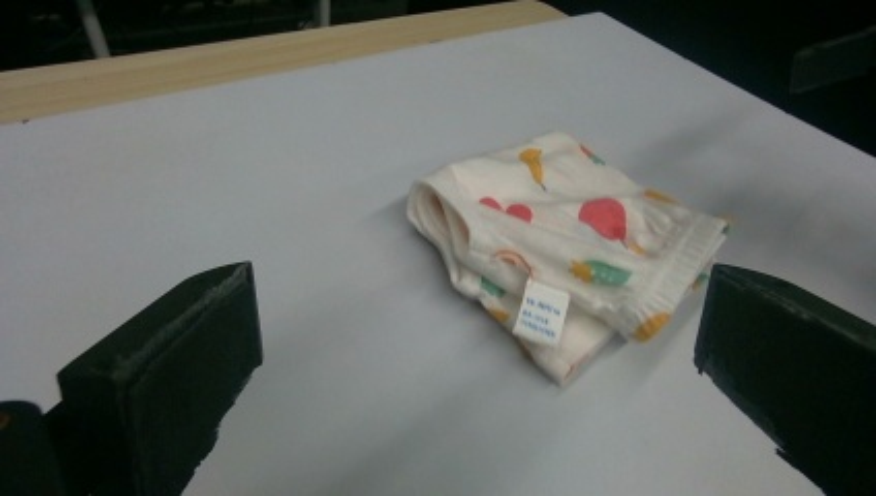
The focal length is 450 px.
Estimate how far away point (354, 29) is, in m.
0.460
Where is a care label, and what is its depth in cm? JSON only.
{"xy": [538, 311], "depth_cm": 19.9}
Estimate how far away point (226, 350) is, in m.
0.073
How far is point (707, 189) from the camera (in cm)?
34.2
